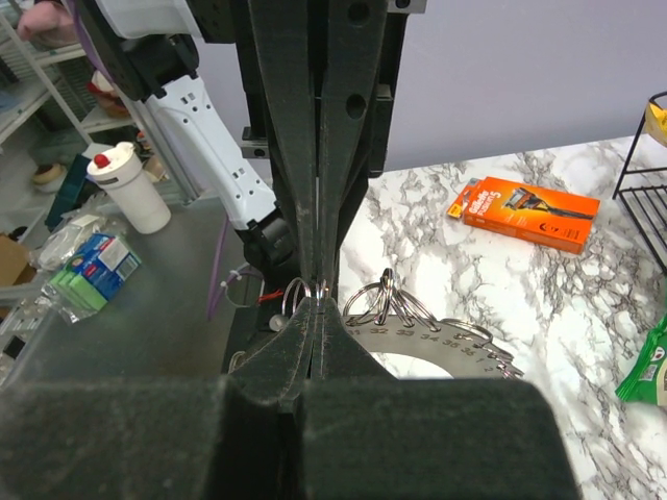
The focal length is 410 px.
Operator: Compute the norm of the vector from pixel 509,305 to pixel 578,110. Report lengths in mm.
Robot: 434mm
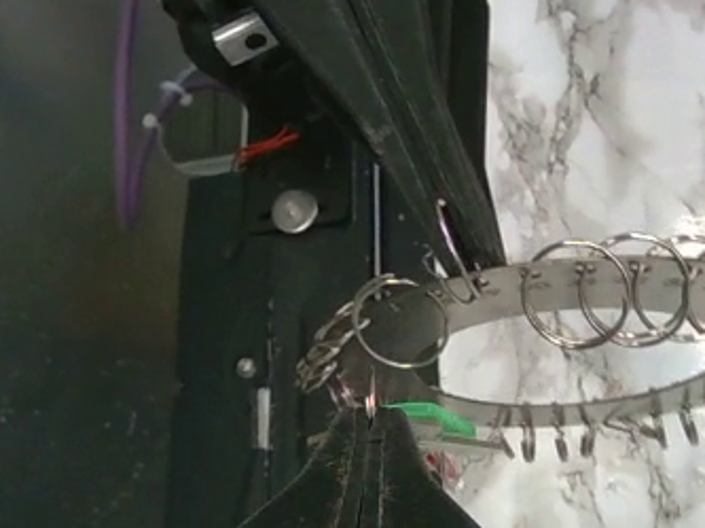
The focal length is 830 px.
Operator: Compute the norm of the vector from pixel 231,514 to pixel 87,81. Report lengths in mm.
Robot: 343mm
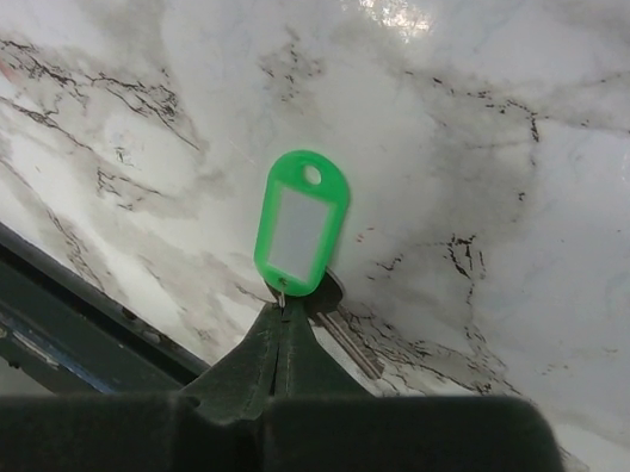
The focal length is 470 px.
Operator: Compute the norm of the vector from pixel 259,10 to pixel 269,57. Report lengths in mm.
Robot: 10mm
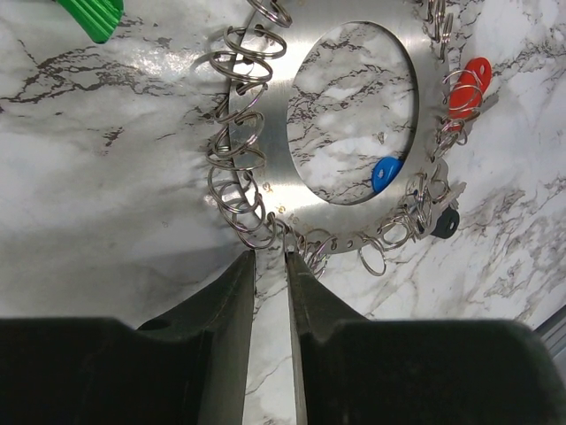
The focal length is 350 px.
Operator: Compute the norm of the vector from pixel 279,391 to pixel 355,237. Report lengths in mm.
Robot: 100mm
